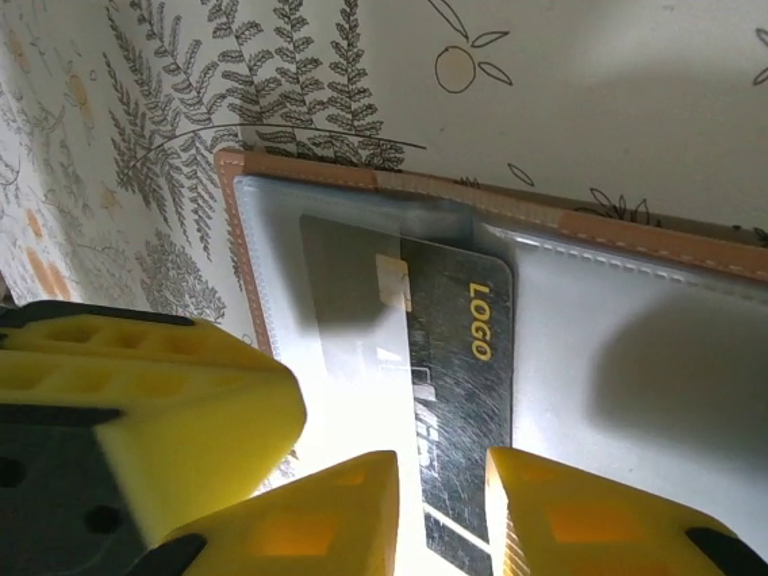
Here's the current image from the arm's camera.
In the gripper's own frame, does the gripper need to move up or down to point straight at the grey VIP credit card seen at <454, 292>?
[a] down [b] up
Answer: [b]
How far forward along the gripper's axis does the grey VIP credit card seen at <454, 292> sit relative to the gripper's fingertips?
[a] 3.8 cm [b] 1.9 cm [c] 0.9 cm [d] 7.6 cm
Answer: [b]
